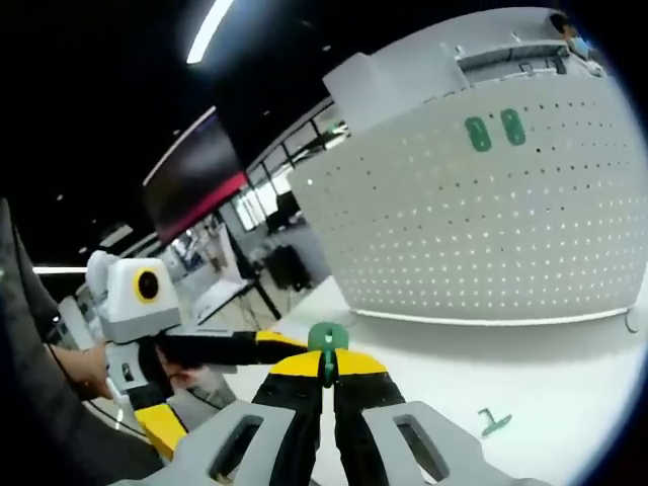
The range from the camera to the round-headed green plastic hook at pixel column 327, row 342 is 0.12 m.
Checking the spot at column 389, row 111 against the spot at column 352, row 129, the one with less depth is the spot at column 389, row 111.
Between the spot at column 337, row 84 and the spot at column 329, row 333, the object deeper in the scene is the spot at column 337, row 84.
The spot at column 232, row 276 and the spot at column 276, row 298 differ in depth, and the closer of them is the spot at column 232, row 276.
